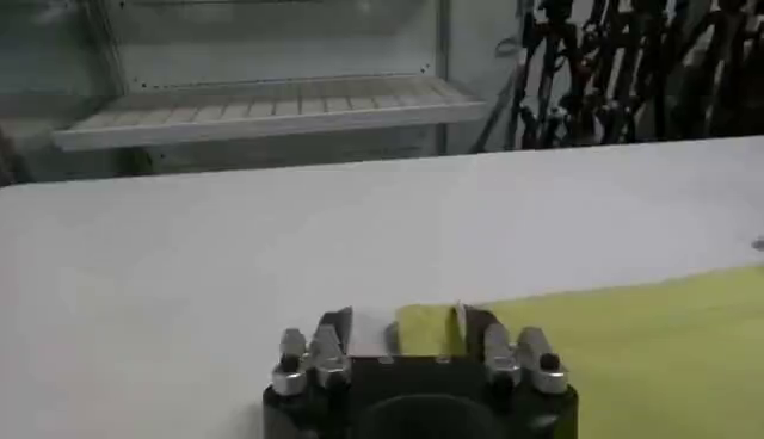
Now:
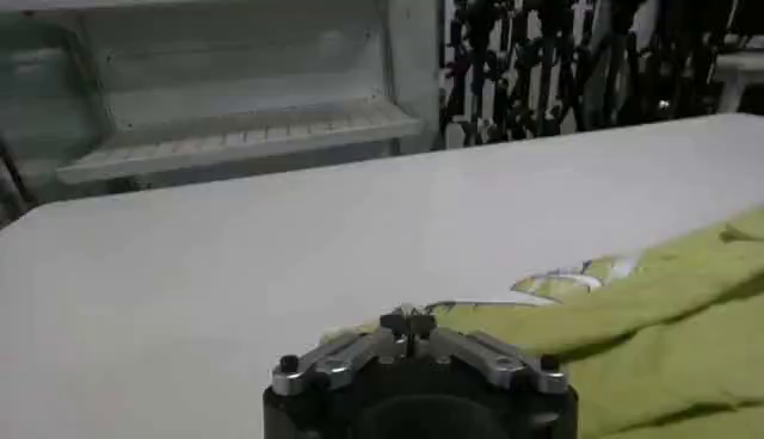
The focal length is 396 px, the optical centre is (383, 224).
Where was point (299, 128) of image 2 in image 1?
[337, 102]
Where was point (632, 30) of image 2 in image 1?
[743, 10]
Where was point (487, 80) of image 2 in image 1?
[561, 61]
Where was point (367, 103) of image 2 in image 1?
[416, 78]
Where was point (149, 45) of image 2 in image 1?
out of view
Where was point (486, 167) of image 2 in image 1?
[618, 182]
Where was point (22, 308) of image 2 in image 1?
out of view
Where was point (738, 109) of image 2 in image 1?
out of view
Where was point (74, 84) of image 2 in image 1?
[81, 32]
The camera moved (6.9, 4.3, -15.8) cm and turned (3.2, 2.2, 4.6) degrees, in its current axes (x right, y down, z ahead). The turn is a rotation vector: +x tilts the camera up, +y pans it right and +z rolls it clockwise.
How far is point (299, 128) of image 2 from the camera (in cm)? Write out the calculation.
Same point in image 1: (337, 102)
Lens distortion: small
Corrected for the turn = (337, 102) rotated by (-3.2, -2.2, -4.6) degrees = (314, 130)
Shift in x = 314 - 299 = 15 px
Pixels from centre = 314 - 383 = -69 px
Depth = (focal length · move right - pixels from centre · move ahead) / shift = (396 · 6.9 - (-69) · (-15.8)) / 15 = (2732.4 - 1090.2) / 15 = 1642.2 / 15 = 109.5 cm
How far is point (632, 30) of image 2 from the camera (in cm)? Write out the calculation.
Same point in image 1: (743, 10)
Lens distortion: small
Corrected for the turn = (743, 10) rotated by (-3.2, -2.2, -4.6) degrees = (690, 18)
Shift in x = 690 - 632 = 58 px
Pixels from centre = 690 - 383 = 307 px
Depth = (focal length · move right - pixels from centre · move ahead) / shift = (396 · 6.9 - 307 · (-15.8)) / 58 = (2732.4 - (-4850.6)) / 58 = 7583 / 58 = 130.7 cm
